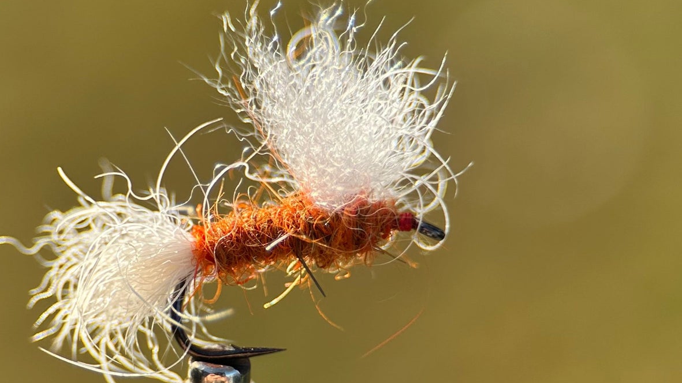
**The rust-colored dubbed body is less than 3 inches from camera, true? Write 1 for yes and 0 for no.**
1

